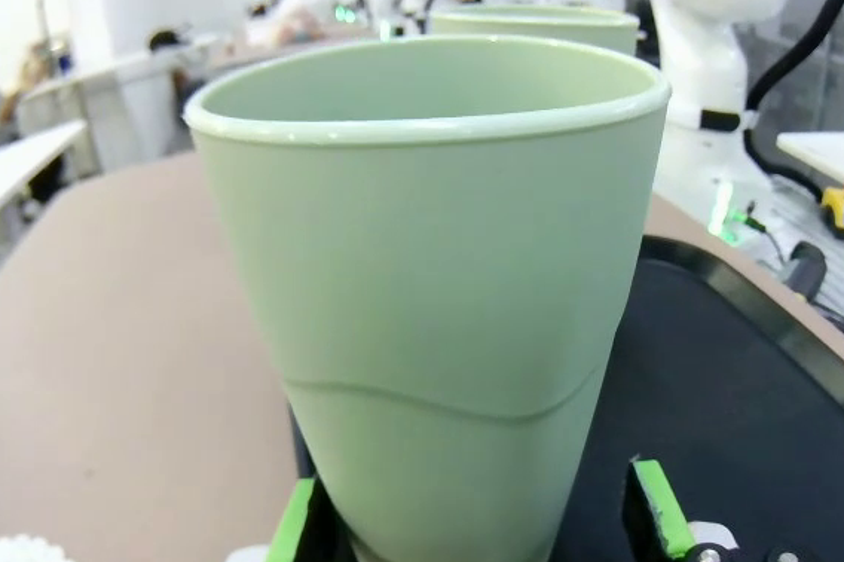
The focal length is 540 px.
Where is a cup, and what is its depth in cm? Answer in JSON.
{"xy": [433, 198], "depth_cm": 6.1}
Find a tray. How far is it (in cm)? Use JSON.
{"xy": [776, 445], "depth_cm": 20.2}
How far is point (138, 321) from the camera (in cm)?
30.9
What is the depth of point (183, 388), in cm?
25.8
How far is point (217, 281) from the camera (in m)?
0.34
